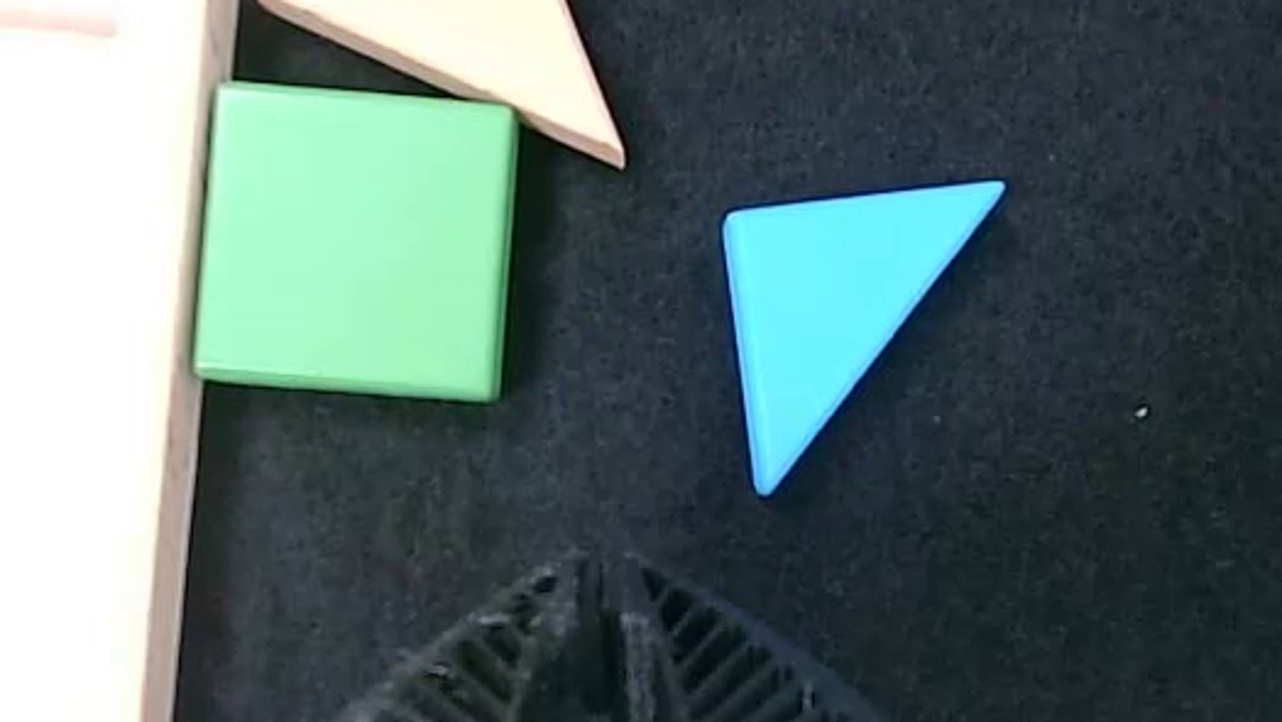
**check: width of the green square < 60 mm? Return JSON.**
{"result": true}

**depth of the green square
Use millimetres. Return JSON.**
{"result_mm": 135}

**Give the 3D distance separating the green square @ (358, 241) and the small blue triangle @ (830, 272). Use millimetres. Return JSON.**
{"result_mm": 58}

